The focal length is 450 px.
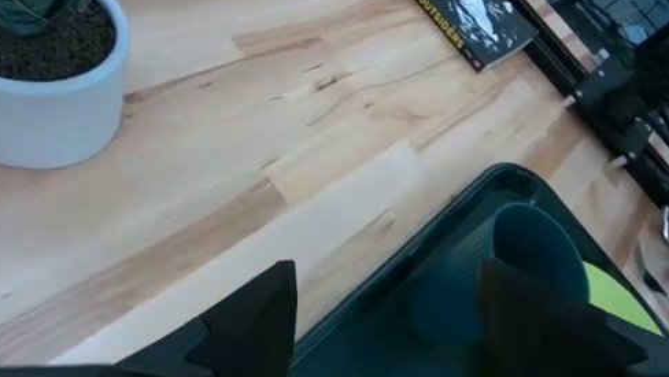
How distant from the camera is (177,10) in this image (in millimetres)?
373

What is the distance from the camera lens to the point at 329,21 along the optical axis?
1.505ft

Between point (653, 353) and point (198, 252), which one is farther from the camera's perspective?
point (198, 252)

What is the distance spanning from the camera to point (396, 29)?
508 millimetres

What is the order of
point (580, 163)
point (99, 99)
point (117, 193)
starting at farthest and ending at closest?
point (580, 163)
point (117, 193)
point (99, 99)

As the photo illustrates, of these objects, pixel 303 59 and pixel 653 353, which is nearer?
pixel 653 353

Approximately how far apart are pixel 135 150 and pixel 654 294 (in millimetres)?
563

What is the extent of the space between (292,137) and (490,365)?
239 mm

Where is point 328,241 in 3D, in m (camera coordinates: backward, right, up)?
(-0.333, -0.004, -0.040)

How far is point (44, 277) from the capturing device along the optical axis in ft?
0.790

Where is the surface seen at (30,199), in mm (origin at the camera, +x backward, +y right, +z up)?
(-256, -173, -6)

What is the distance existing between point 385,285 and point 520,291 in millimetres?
241

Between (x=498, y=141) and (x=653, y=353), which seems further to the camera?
(x=498, y=141)

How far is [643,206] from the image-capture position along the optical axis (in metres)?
0.585

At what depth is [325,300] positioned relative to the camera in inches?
12.13

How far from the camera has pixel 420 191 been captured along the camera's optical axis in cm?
40.2

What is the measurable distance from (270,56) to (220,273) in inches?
8.07

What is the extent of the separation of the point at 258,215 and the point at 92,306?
11.7 centimetres

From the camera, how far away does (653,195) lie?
0.605 m

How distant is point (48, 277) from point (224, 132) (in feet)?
0.492

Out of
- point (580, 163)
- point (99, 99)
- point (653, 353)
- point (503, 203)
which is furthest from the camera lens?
point (580, 163)

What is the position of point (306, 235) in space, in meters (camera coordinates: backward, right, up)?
(-0.327, -0.020, -0.034)

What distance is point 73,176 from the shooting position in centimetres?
27.3
